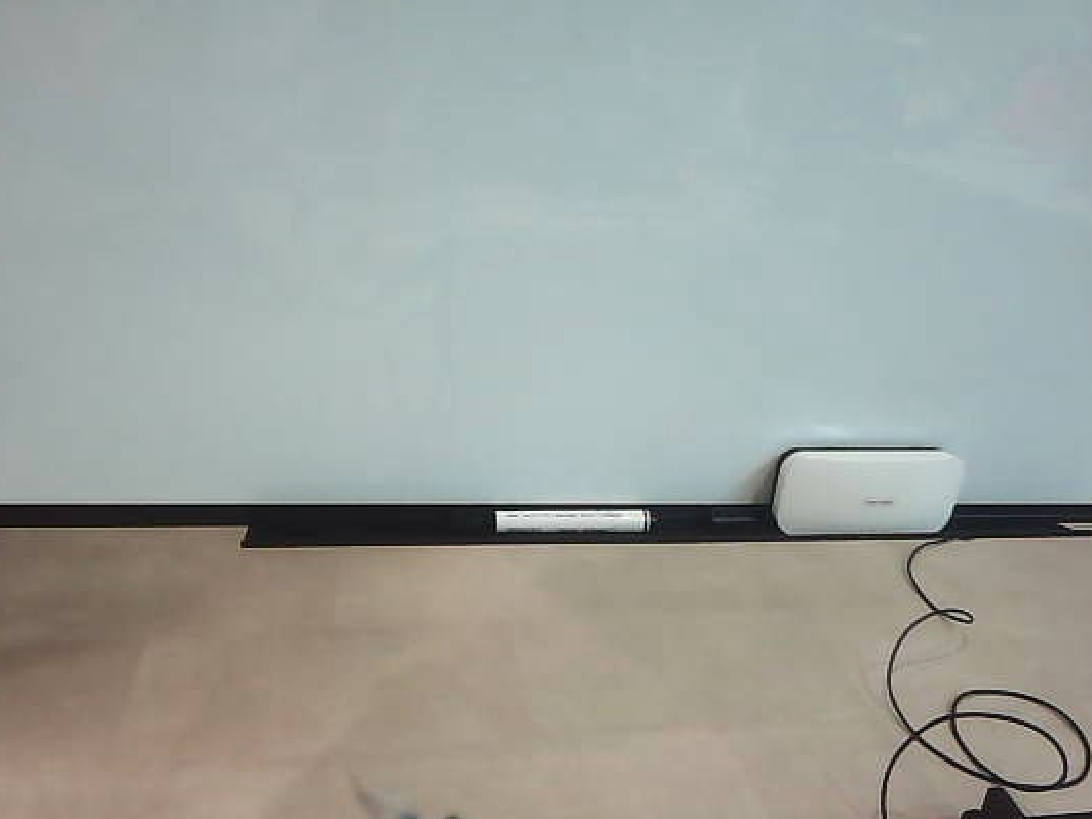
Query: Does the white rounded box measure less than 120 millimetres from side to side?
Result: yes
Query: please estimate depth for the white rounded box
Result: The depth is 641 millimetres.
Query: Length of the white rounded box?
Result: Roughly 132 millimetres at its longest.
